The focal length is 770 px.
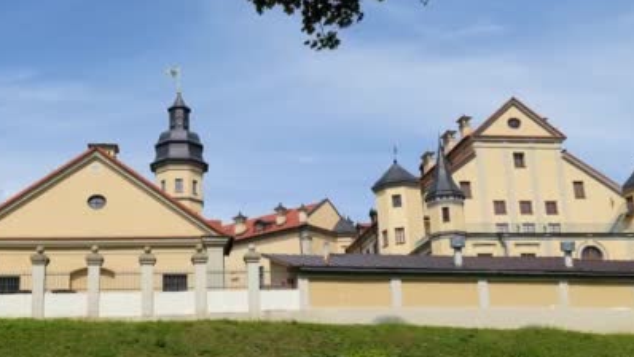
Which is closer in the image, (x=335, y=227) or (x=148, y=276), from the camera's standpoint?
(x=148, y=276)

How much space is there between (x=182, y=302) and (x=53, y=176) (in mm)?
10639

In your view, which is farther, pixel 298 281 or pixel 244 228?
pixel 244 228

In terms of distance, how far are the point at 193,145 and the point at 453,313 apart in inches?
1448

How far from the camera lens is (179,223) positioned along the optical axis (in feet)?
110

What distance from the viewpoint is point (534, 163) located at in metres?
51.1

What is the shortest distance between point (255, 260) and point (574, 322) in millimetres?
12507

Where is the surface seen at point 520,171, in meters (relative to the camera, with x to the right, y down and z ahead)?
(13.24, -0.45, 50.83)

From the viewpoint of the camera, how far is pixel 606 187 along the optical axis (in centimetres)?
5159

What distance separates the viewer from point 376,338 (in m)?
23.5

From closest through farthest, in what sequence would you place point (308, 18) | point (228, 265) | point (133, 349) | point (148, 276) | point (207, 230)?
point (308, 18)
point (133, 349)
point (148, 276)
point (207, 230)
point (228, 265)

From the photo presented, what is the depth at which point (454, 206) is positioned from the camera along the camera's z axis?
155 feet

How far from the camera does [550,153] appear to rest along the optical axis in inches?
2031

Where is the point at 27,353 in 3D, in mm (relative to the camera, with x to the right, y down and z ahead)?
(-7625, 4598, 19853)

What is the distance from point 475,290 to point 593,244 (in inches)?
827

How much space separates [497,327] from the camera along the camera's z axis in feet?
94.3

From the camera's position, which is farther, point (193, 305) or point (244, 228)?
point (244, 228)

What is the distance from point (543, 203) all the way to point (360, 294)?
25614 mm

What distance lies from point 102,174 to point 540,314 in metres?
19.4

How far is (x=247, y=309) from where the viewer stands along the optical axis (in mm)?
26709

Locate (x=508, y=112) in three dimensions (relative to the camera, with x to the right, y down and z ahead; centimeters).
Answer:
(1277, -438, 5200)

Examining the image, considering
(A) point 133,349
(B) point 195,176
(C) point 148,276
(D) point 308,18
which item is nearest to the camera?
(D) point 308,18

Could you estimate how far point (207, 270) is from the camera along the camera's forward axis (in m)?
29.5
